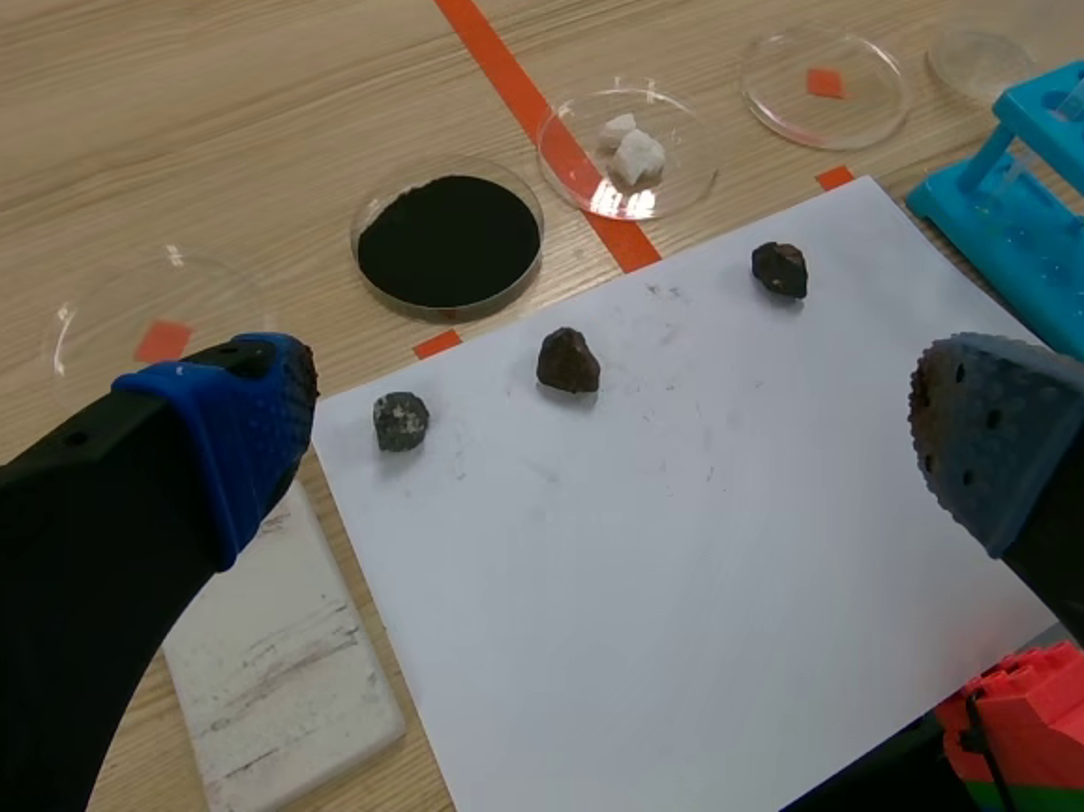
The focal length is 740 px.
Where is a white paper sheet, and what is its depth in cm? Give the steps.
Location: (696, 531)
Opposite edges: (625, 277), (829, 775)
Apparent span = √((829 − 625)² + (775 − 277)²) = 538 px
Actual span ≈ 21.2 cm
Distance = focal length × actual span ÷ apparent span = 740 × 21.2 ÷ 538 = 29.2 cm
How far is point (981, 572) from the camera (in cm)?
27.9
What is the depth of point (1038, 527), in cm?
8.5
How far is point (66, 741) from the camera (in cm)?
6.9
